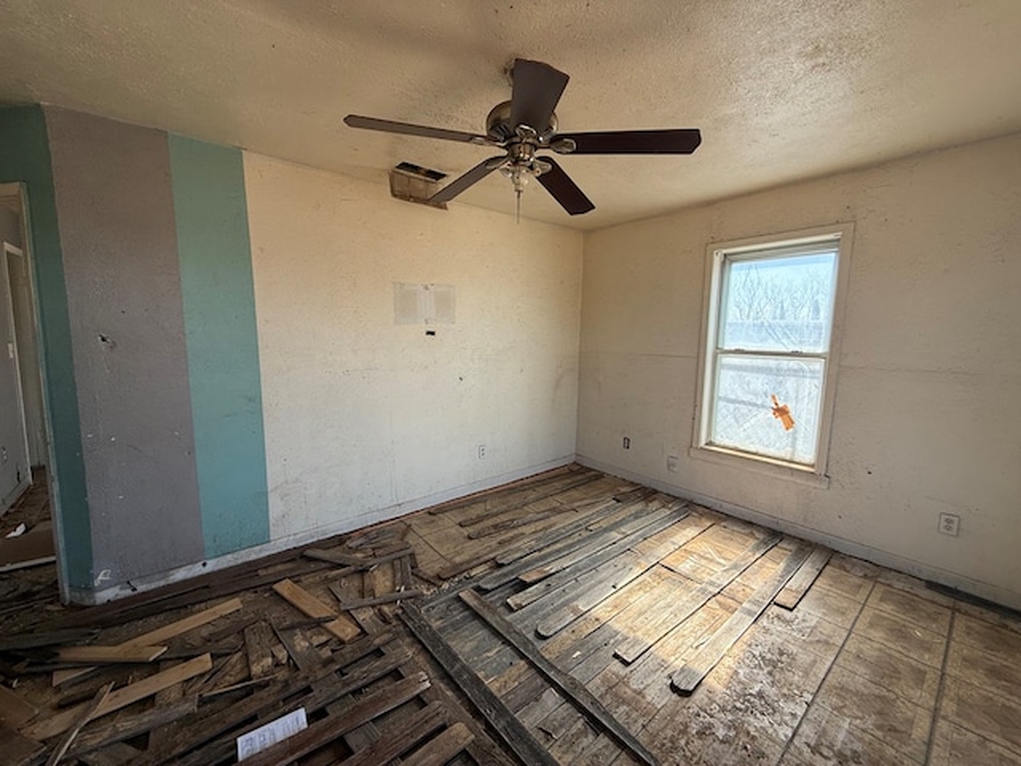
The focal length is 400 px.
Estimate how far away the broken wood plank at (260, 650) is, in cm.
188.2
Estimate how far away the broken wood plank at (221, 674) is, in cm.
174.6
